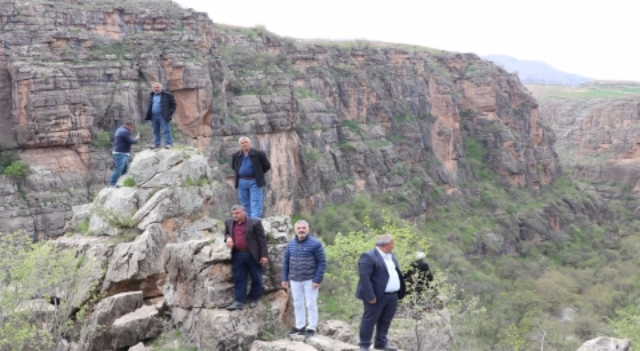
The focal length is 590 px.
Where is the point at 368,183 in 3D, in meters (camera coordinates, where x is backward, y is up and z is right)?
(-65.41, -0.88, 5.32)

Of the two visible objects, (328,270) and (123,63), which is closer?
(328,270)

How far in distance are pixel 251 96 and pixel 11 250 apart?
4485 cm

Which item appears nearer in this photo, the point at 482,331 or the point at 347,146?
the point at 482,331

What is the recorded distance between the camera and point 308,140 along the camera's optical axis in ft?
195

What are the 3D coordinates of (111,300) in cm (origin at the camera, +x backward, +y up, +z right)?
(-1139, -248, -413)

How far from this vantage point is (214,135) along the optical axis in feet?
160

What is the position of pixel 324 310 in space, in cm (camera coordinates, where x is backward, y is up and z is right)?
(-1560, -356, 12)

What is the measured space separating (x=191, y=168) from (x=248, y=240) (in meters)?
5.62

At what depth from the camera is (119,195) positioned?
15.0 metres

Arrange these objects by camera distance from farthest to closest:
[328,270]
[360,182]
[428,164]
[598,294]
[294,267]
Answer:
[428,164], [360,182], [598,294], [328,270], [294,267]

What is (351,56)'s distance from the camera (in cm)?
7756

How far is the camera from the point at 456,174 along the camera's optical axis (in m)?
79.2

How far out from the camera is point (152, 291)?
500 inches

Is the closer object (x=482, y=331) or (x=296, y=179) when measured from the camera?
(x=482, y=331)

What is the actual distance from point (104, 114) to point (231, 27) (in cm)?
2842

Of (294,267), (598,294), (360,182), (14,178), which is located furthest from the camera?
(360,182)

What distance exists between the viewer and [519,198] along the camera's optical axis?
8050cm

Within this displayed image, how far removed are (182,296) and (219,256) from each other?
3.94ft

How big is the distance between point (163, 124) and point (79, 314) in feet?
20.4

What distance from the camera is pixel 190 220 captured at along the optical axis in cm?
1487

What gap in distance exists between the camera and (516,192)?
268 feet

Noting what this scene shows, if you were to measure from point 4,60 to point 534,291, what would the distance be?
43108 millimetres
